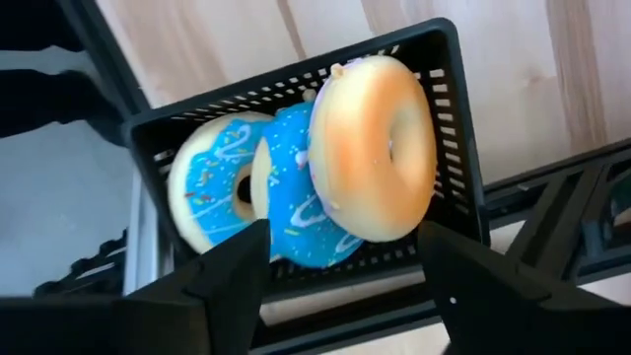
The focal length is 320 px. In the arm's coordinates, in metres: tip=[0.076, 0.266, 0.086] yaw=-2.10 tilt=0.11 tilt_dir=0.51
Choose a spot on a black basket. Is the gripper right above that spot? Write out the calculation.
Black basket: at (458, 128)
Where the gripper would land: (346, 209)
Offset right in the picture: about 0.049 m
Offset up in the picture: about 0.029 m
Picture right, in the arm's axes = (cos(yaw), sin(yaw)) = (cos(-2.10), sin(-2.10)) = (-0.505, -0.863)
Picture up, in the arm's axes = (-sin(yaw), cos(yaw)) = (0.863, -0.505)
Move = offset right * picture right + offset up * picture up = 0.049 * (-0.505, -0.863) + 0.029 * (0.863, -0.505) = (0.000, -0.057) m
Target = tip + move = (0.076, 0.266) + (0.000, -0.057) = (0.076, 0.209) m
Distance to move = sqrt(0.000^2 + (-0.057)^2) = 0.057 m
Lined up (within 0.02 m)? 0.057 >= 0.02, so no
